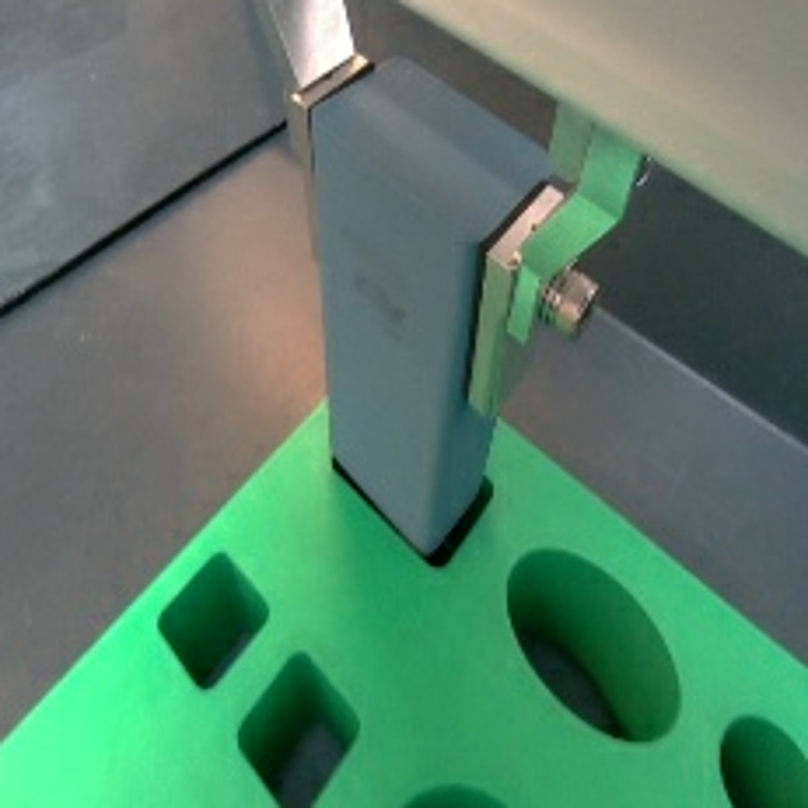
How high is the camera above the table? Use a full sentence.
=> The camera is 21.3 centimetres above the table.
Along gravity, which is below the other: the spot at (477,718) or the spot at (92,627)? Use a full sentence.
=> The one that's lower is the spot at (92,627).
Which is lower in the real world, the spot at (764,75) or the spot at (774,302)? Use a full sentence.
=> The one that's lower is the spot at (774,302).
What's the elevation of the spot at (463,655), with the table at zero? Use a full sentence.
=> The spot at (463,655) is 5.0 centimetres above the table.
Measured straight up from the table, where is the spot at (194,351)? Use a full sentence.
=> Measured up from the table, the spot at (194,351) is at 0.0 centimetres.
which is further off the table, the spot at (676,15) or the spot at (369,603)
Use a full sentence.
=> Of the spot at (676,15) and the spot at (369,603), the spot at (676,15) is higher.
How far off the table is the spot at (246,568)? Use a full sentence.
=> The spot at (246,568) is 5.0 centimetres above the table.
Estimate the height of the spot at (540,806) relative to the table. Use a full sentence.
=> Measured up from the table, the spot at (540,806) is at 5.0 centimetres.
